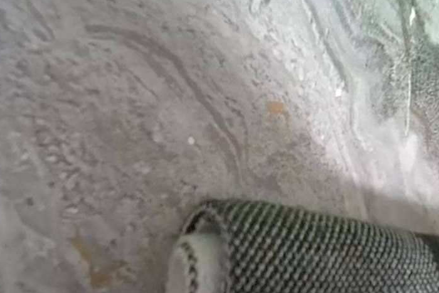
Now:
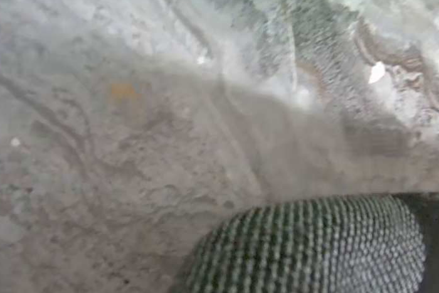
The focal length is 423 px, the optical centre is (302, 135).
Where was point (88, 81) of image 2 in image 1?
[252, 95]
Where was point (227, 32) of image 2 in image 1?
[362, 70]
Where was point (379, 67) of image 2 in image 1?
out of view
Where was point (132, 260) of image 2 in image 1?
hidden
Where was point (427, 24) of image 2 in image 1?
out of view
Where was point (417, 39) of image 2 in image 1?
out of view
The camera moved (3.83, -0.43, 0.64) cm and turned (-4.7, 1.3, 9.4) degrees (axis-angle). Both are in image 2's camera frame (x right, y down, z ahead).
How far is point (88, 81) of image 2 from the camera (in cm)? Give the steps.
Match in image 1: (252, 95)
Lens distortion: small
Without the rotation = (252, 95) rotated by (4.7, -1.3, -9.4) degrees = (233, 69)
Disparity in x = 233 - 88 = 145 px
Pixels from centre = 233 - 302 = -69 px
Depth = (focal length * move right - pixels from centre * move ahead) / disparity = (423 * 3.83 - (-69) * 0.64) / 145 = (1620.09 - (-44.16)) / 145 = 1664.25 / 145 = 11.5 cm
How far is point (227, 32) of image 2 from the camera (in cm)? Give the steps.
Match in image 1: (362, 70)
Lens distortion: small, but non-square pixels can throw off triangulation
Depth by eye ≈ 14.3 cm
